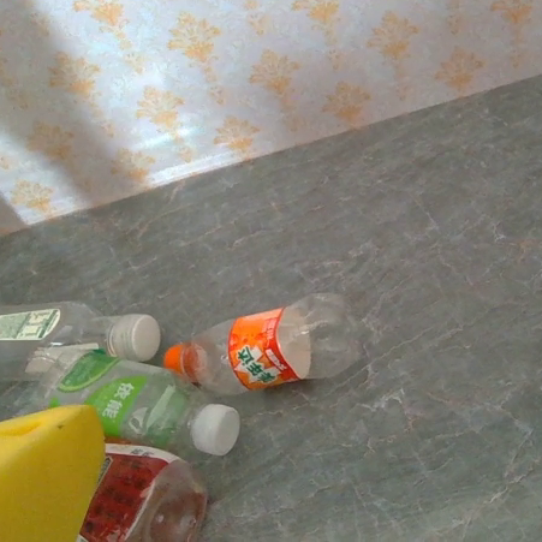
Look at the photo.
the white cap near (215,427) measured width ... 3.4cm
